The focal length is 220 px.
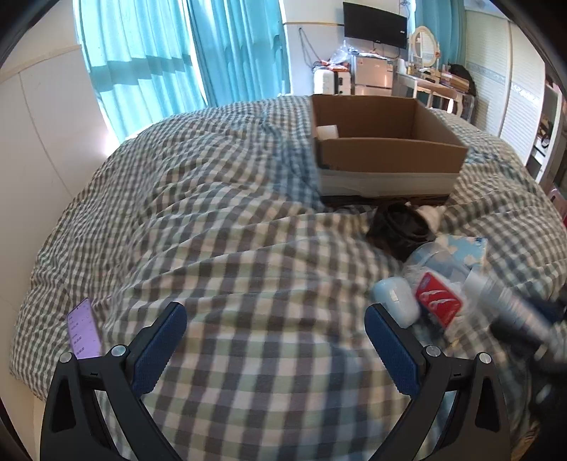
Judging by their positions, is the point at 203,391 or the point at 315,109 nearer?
the point at 203,391

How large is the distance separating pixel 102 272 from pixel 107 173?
314mm

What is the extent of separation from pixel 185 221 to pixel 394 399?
21.1cm

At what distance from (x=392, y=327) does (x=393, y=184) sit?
0.224 m

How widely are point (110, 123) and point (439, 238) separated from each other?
1.076 meters

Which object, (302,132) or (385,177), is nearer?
(385,177)

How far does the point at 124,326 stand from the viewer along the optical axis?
126 mm

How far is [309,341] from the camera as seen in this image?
11.4cm

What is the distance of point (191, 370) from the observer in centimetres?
10.1

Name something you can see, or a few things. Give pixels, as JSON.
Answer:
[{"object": "wardrobe", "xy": [497, 70]}, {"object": "white padded wall", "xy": [43, 142]}, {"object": "lit purple screen", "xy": [85, 331]}]

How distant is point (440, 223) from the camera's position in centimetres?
23.9

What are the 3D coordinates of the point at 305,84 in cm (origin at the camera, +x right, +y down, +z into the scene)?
(31.2, -162.5, 178.7)

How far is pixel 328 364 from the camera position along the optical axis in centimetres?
10.3

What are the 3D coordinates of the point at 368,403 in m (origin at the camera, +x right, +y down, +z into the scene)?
(0.051, 0.088, 0.088)

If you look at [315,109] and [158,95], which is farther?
[158,95]

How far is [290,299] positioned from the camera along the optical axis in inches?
5.18

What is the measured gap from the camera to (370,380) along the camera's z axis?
0.319ft

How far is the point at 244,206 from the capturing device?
0.632ft
